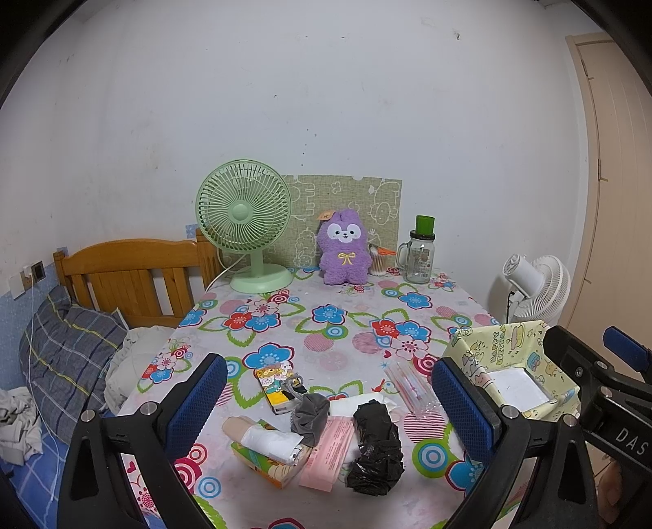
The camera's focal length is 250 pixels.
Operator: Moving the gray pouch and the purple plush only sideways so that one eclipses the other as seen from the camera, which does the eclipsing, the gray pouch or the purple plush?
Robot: the gray pouch
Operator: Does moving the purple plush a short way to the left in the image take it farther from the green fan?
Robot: no
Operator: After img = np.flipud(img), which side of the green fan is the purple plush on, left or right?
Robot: right
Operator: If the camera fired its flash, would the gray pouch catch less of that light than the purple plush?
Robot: no
